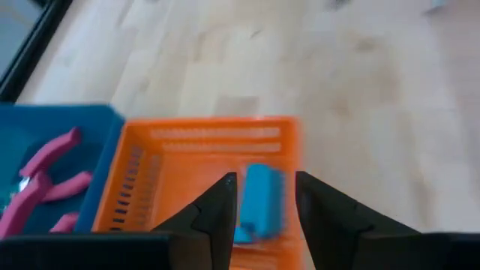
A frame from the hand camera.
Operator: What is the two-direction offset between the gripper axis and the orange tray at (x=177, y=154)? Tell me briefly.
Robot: Move 7.7 cm left and 4.6 cm down.
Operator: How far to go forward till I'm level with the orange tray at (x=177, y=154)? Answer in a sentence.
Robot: The forward offset of the orange tray at (x=177, y=154) from the gripper's fingertips along the gripper's axis is 13.2 cm.
